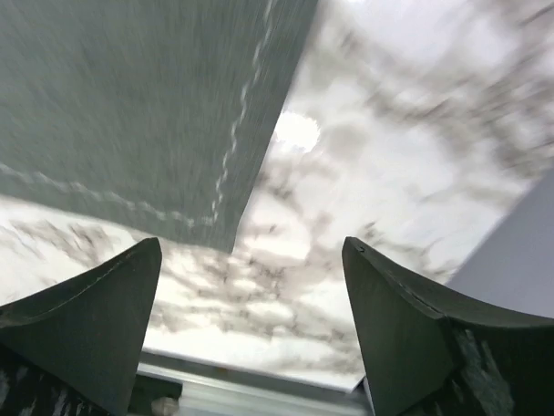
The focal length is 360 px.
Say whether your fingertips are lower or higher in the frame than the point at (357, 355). In the frame, the fingertips appear higher than the point at (357, 355).
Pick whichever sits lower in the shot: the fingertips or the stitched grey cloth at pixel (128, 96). The fingertips are lower in the shot.
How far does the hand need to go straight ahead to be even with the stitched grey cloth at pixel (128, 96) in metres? Only counting the approach direction, the stitched grey cloth is forward of the fingertip plane by 0.097 meters.
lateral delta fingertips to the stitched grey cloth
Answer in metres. The off-center distance of the stitched grey cloth from the gripper centerline is 0.072 meters left.
